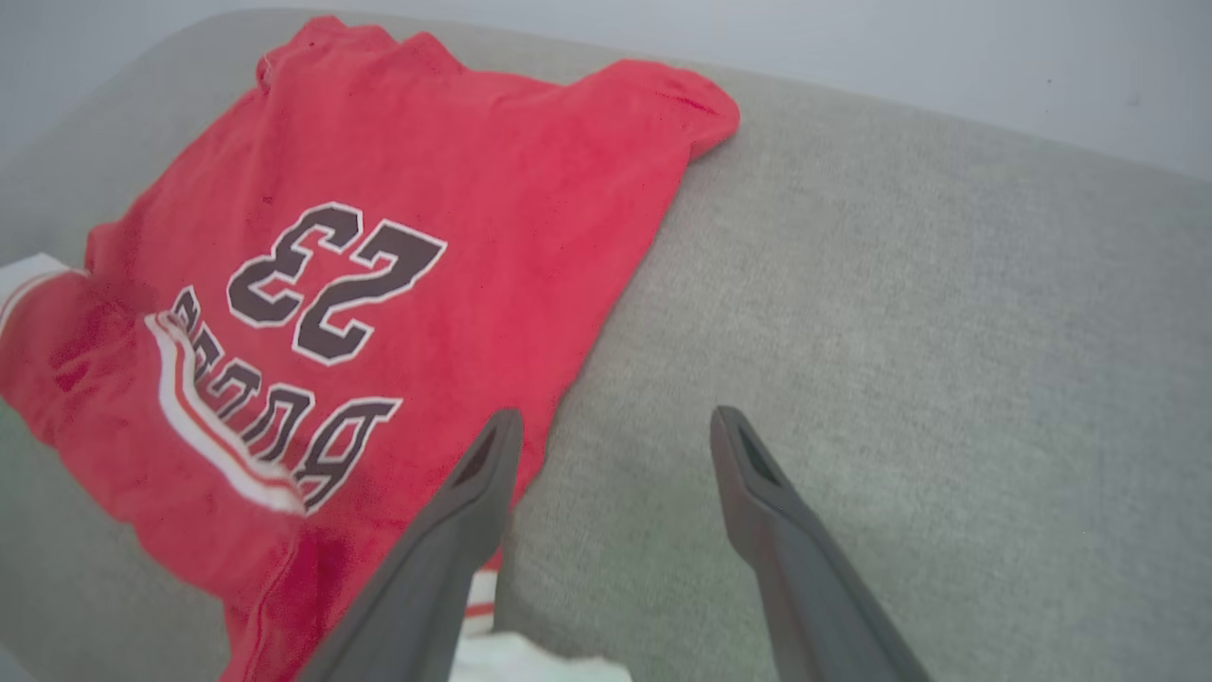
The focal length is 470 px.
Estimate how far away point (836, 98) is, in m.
0.288
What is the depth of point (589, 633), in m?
0.164
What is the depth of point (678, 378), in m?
0.196
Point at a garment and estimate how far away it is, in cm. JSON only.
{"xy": [427, 170], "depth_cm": 26.0}
